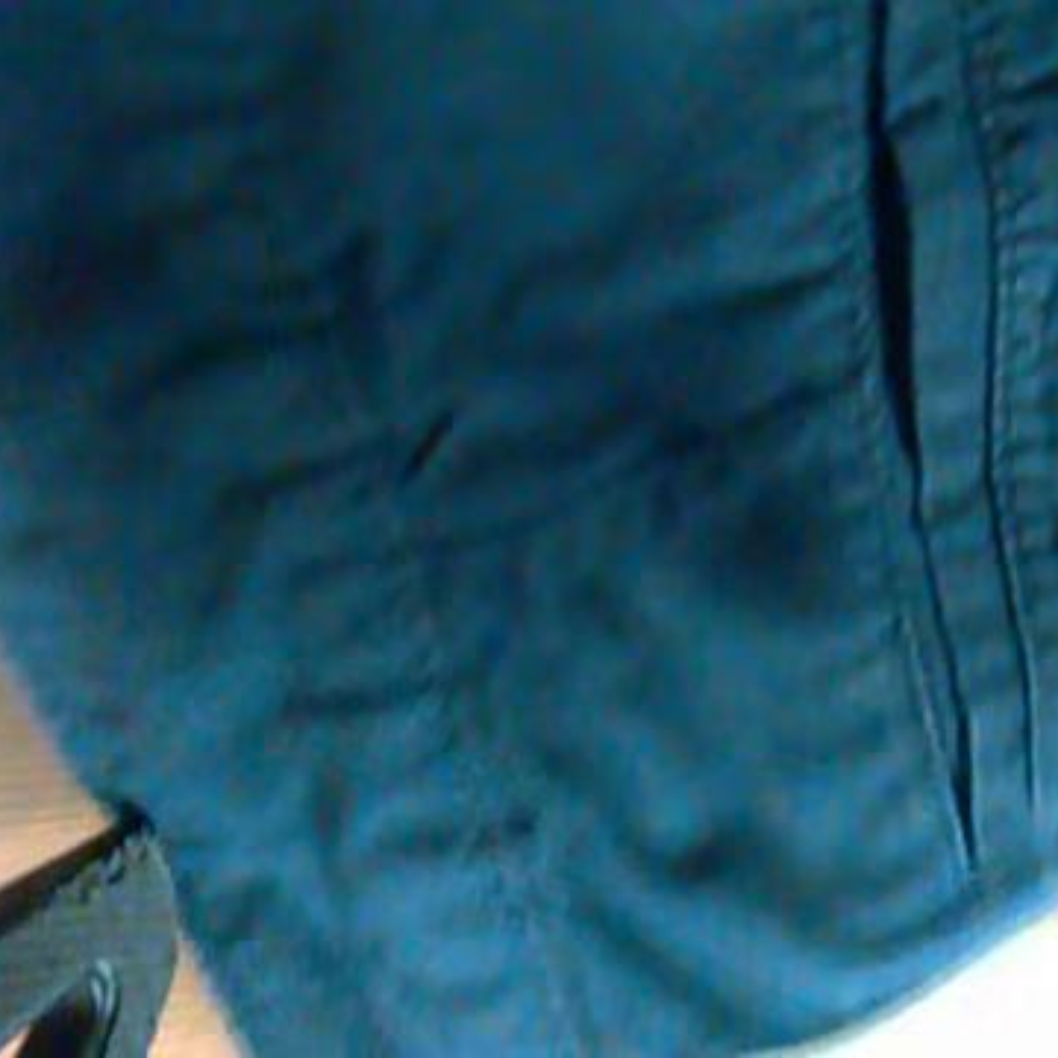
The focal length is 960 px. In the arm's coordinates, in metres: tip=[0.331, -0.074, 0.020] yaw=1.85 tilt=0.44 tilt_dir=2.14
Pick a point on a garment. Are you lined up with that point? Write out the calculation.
Garment: at (709, 454)
Where the gripper would land: (522, 700)
Error right in the image ≈ 0.028 m
Error up in the image ≈ 0.030 m
Image right, in the arm's axes = (cos(yaw), sin(yaw)) = (cos(1.85), sin(1.85)) = (-0.276, 0.961)
Image up, in the arm's axes = (-sin(yaw), cos(yaw)) = (-0.961, -0.276)
Move = error right * image right + error up * image up = 0.028 * (-0.276, 0.961) + 0.030 * (-0.961, -0.276) = (-0.037, 0.019) m
Goal = tip + move = (0.331, -0.074) + (-0.037, 0.019) = (0.294, -0.055) m
Distance to move = sqrt((-0.037)^2 + 0.019^2) = 0.042 m
Lined up (within 0.02 m)? 0.042 >= 0.02, so no
